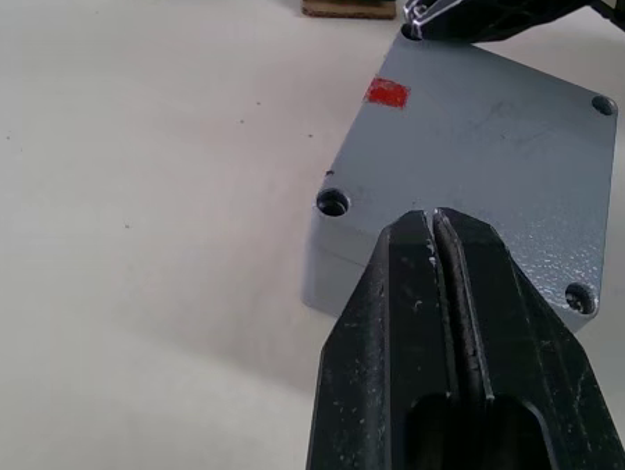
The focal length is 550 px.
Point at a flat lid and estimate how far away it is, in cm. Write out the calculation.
Position in the image: (490, 171)
Endpoints: (325, 171), (609, 201)
Span in pixels = √((609 − 325)² + (201 − 171)²) = 286 px
Physical span ≈ 7.6 cm
Distance from the camera = focal length × physical span / span in pixels = 550 × 7.6 / 286 = 14.6 cm
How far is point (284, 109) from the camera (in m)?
0.218
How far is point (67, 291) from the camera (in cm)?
16.2
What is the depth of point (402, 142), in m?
0.145
